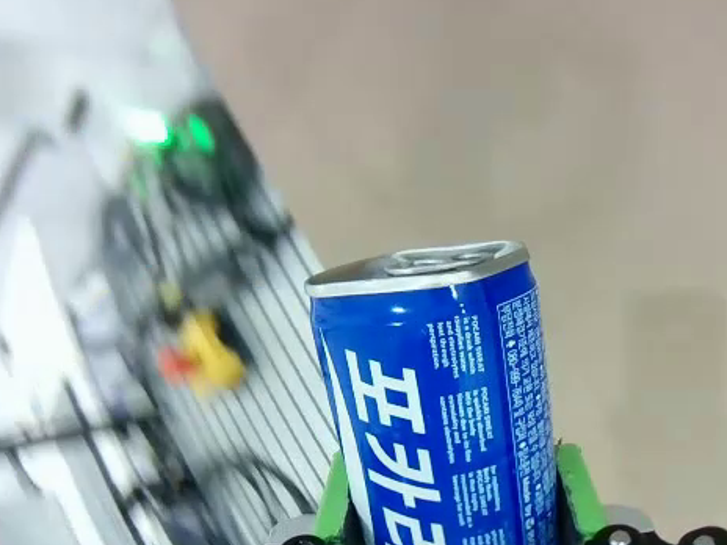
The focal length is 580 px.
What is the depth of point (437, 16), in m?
0.34
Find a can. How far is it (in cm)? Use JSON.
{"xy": [428, 332], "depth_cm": 10.0}
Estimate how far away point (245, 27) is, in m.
0.44
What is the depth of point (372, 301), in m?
0.10
